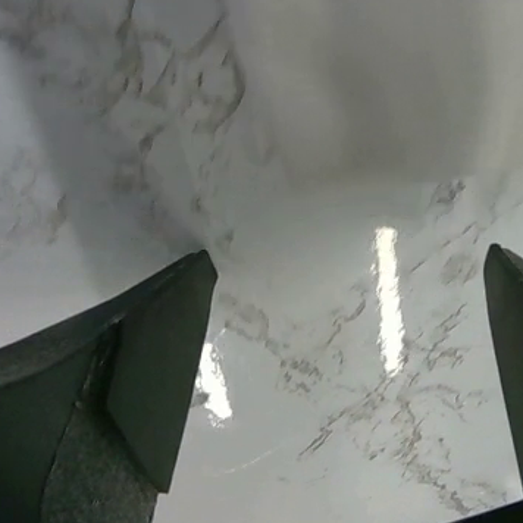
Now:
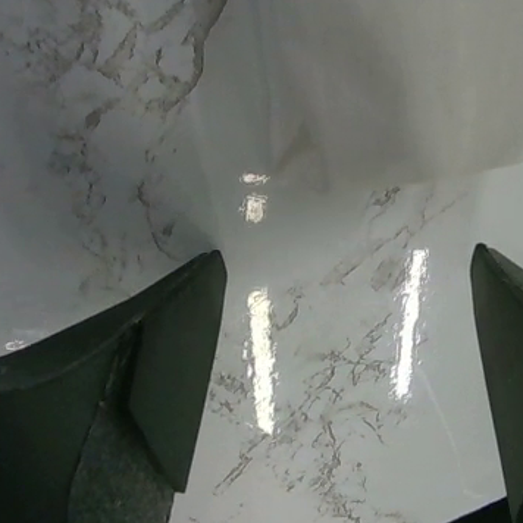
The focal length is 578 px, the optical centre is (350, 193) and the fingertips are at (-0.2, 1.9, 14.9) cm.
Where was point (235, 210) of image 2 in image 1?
[293, 215]
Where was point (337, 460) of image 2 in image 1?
[418, 435]
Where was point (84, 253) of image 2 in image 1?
[154, 259]
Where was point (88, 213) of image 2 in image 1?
[154, 226]
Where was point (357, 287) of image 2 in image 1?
[426, 281]
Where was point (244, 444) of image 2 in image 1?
[323, 419]
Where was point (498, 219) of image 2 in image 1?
out of view
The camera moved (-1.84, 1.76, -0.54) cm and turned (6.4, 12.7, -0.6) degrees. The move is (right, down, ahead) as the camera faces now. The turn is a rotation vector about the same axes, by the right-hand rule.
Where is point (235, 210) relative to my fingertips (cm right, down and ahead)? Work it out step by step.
In image 1: (293, 215)
Lens distortion: small
With the camera's turn undone = (293, 215) rotated by (-6.4, -12.7, 0.6) degrees = (156, 282)
Parallax in x = 156 − 235 = -79 px
Pixels from centre = 156 − 350 = -194 px
Depth = (focal length × move right − pixels from centre × move ahead) / parallax = (578 × (-1.84) − (-194) × (-0.54)) / (-79) = (-1063.52 − 104.76) / (-79) = -1168.28 / (-79) = 14.8 cm
Right of the camera = (x − centre x) × depth / focal length = (235 − 350) × 14.8 / 578 = -2.9 cm
Down from the camera = (y − centre y) × depth / focal length = (210 − 193) × 14.8 / 578 = 0.4 cm
Offset = (right, down, depth) − fingertips = (-2.9, 0.4, 14.8) − (-0.2, 1.9, 14.9) = (-2.7, -1.5, -0.1) cm
Between the fingers? maybe
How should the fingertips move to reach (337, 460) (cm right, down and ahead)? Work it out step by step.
In image 1: (418, 435)
Lens distortion: small
With the camera's turn undone = (418, 435) rotated by (-6.4, -12.7, 0.6) degrees = (286, 515)
Parallax in y = 515 − 460 = 55 px
Pixels from centre = 515 − 193 = 322 px
Depth = (focal length × move down − pixels from centre × move ahead) / parallax = (578 × 1.76 − 322 × (-0.54)) / 55 = (1017.28 − (-173.88)) / 55 = 1191.16 / 55 = 21.7 cm
Right of the camera = (x − centre x) × depth / focal length = (337 − 350) × 21.7 / 578 = -0.5 cm
Down from the camera = (y − centre y) × depth / focal length = (460 − 193) × 21.7 / 578 = 10.0 cm
Offset = (right, down, depth) − fingertips = (-0.5, 10.0, 21.7) − (-0.2, 1.9, 14.9) = (-0.3, 8.1, 6.8) cm
Between the fingers? no
